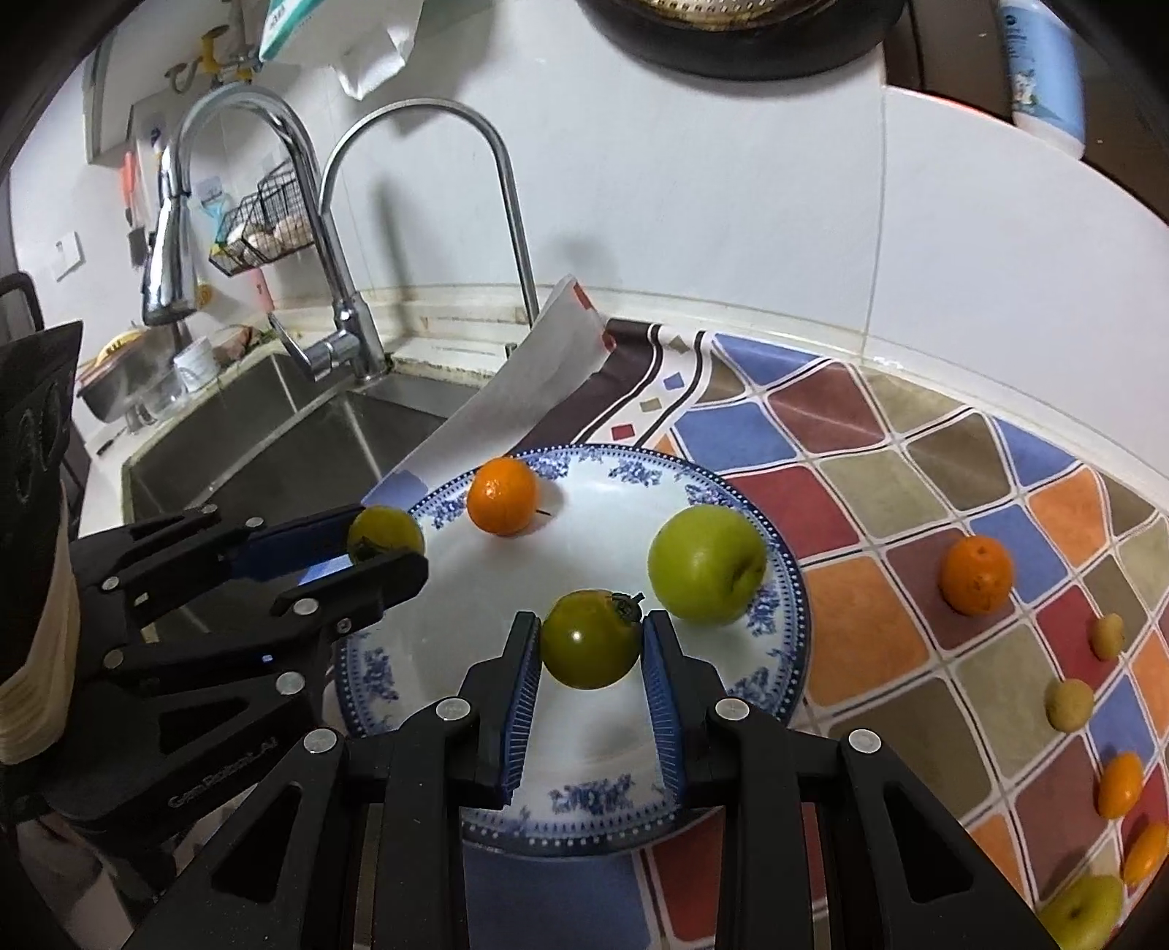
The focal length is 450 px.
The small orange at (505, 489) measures 1.4 inches across.
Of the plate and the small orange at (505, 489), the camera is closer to the plate.
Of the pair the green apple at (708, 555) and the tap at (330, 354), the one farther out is the tap.
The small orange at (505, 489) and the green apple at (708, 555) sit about 4.2 inches from each other.
